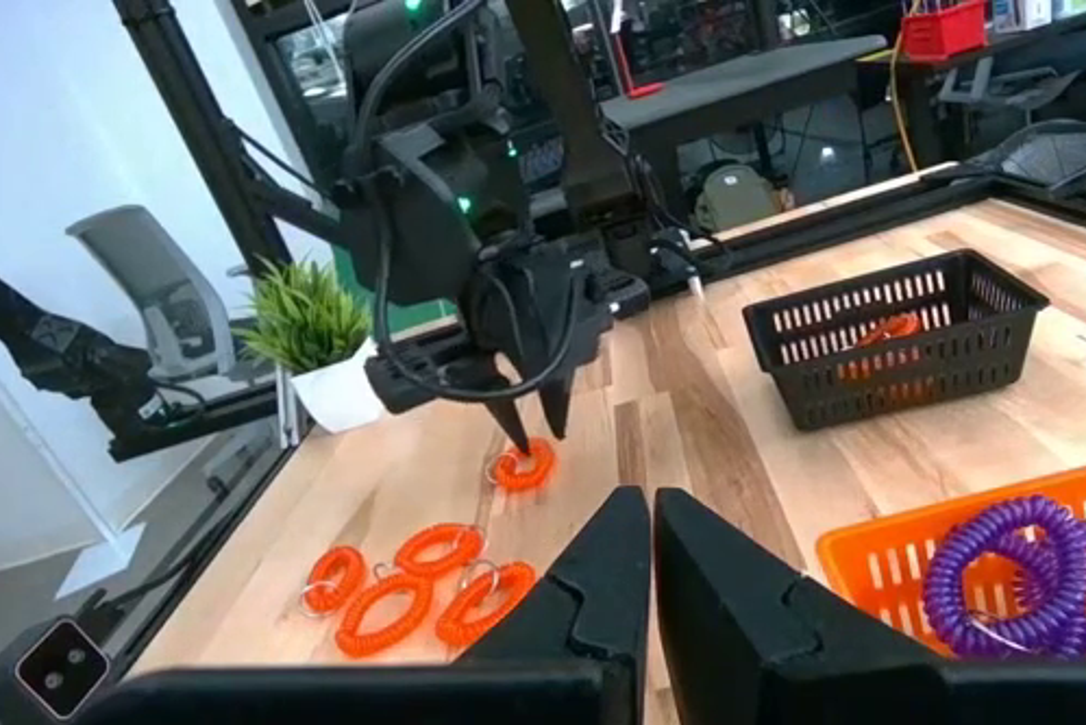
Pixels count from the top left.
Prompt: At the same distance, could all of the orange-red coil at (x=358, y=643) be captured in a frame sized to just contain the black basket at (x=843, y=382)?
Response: Yes

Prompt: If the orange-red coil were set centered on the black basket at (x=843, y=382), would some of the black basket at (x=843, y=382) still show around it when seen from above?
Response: Yes

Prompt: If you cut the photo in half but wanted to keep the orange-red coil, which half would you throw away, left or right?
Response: Right

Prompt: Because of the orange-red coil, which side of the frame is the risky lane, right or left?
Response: Left

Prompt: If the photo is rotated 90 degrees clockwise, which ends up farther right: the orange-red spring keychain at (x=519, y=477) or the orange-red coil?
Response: The orange-red spring keychain

